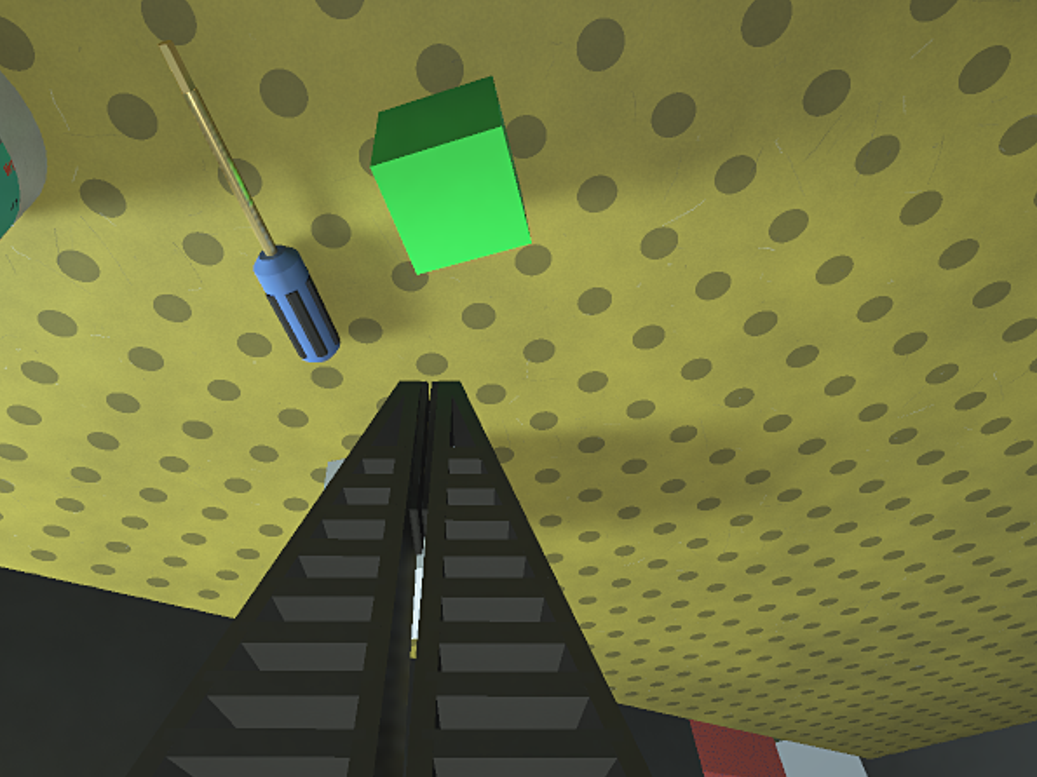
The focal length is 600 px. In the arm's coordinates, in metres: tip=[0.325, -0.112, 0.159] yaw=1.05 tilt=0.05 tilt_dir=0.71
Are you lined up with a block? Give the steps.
Block: at (450, 176)
Spot straight below the gripper: (432, 253)
Offset right in the image ≈ 0.005 m
Offset up in the image ≈ 0.039 m
Image right, in the arm's axes = (cos(yaw), sin(yaw)) = (cos(1.05), sin(1.05)) = (0.498, 0.867)
Image up, in the arm's axes = (-sin(yaw), cos(yaw)) = (-0.867, 0.498)
Move = offset right × image right + offset up × image up = 0.005 × (0.498, 0.867) + 0.039 × (-0.867, 0.498) = (-0.031, 0.024) m
Target = tip + move = (0.325, -0.112) + (-0.031, 0.024) = (0.294, -0.088) m
Distance to move = √((-0.031)² + 0.024²) = 0.039 m
Lined up (within 0.02 m)? 0.039 ≥ 0.02, so no
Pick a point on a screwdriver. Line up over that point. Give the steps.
Screwdriver: at (276, 258)
Spot straight below the gripper: (432, 253)
Offset right in the image ≈ -0.043 m
Offset up in the image ≈ 0.007 m
Image right, in the arm's axes = (cos(yaw), sin(yaw)) = (cos(1.05), sin(1.05)) = (0.498, 0.867)
Image up, in the arm's axes = (-sin(yaw), cos(yaw)) = (-0.867, 0.498)
Move = offset right × image right + offset up × image up = -0.043 × (0.498, 0.867) + 0.007 × (-0.867, 0.498) = (-0.027, -0.034) m
Target = tip + move = (0.325, -0.112) + (-0.027, -0.034) = (0.298, -0.146) m
Distance to move = √((-0.027)² + (-0.034)²) = 0.043 m
Lined up before moving (within 0.02 m)? 0.043 ≥ 0.02, so no
